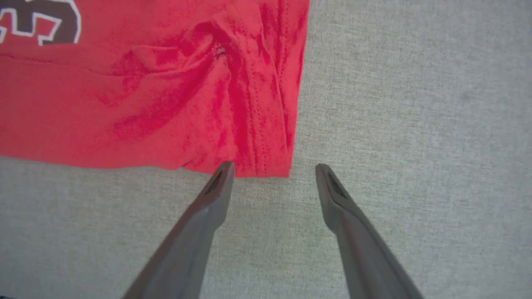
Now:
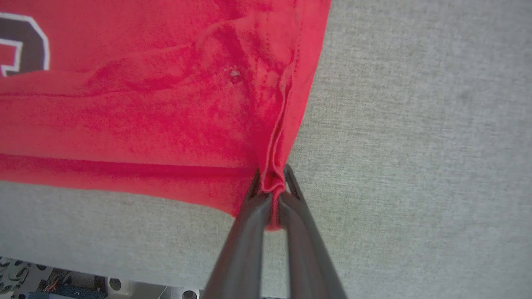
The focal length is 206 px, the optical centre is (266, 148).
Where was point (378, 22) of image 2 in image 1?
[372, 121]
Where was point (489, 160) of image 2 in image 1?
[465, 230]
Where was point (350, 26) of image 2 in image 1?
[350, 123]
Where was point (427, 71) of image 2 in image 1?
[411, 159]
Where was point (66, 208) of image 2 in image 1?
[96, 259]
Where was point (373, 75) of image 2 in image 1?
[368, 161]
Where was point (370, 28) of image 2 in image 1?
[366, 126]
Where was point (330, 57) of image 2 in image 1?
[334, 146]
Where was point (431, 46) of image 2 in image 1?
[414, 140]
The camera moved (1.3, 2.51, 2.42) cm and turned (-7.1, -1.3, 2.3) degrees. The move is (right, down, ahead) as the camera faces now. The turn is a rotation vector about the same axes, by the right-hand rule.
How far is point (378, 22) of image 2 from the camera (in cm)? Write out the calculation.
Match in image 1: (372, 121)
Lens distortion: small
Without the rotation = (372, 121) rotated by (7.1, 1.3, -2.3) degrees = (379, 89)
Shift in y = 89 − 22 = 67 px
Pixels from centre = 89 − 148 = -59 px
Depth = (focal length × move down − pixels from centre × move ahead) / shift = (206 × 2.51 − (-59) × 2.42) / 67 = (517.06 − (-142.78)) / 67 = 659.84 / 67 = 9.8 cm
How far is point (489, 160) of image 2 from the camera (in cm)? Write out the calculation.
Match in image 1: (465, 230)
Lens distortion: too large to triangulate
Depth by eye ≈ 10.5 cm
